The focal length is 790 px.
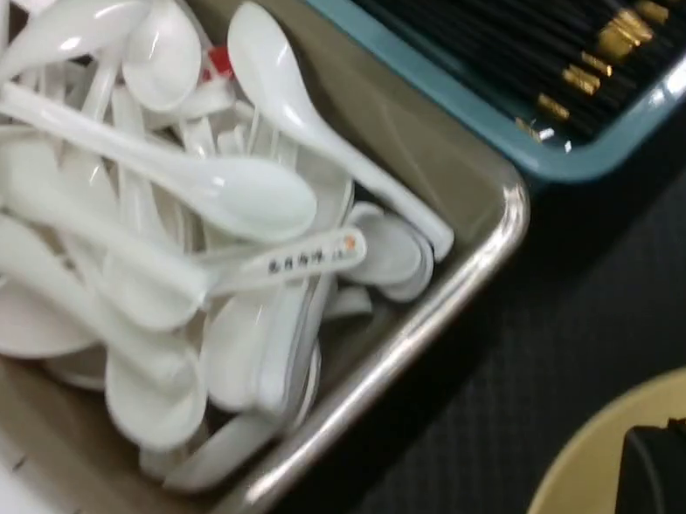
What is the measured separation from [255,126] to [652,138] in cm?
23.6

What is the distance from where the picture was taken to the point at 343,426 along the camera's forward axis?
30.8cm

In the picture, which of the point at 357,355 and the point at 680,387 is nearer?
the point at 680,387

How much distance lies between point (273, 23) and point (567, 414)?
9.58 inches

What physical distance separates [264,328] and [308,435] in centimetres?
5.7

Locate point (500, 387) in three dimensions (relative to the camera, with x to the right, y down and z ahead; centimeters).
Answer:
(8.1, 6.8, 40.3)

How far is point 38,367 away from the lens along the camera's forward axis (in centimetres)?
36.0

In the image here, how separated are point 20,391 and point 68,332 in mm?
31

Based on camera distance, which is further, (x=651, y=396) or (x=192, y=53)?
(x=192, y=53)

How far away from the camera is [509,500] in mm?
379

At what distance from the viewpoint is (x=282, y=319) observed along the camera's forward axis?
34.1 cm

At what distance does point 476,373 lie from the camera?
0.406 meters

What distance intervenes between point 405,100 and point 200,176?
0.331 ft

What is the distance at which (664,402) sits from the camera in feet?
1.043

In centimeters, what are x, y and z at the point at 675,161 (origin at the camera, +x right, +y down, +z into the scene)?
(19.5, -5.7, 45.6)

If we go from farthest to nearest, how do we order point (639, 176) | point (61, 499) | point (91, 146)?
point (639, 176) → point (91, 146) → point (61, 499)

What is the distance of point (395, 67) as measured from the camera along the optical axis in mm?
374

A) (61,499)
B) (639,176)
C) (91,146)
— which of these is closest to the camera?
(61,499)

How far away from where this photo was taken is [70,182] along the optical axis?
367 millimetres

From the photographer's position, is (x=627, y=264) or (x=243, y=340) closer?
(x=243, y=340)

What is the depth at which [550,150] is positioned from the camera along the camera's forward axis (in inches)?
14.11

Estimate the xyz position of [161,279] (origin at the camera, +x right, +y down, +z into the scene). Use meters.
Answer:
(-0.077, 0.010, 0.343)

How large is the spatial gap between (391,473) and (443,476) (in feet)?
0.084
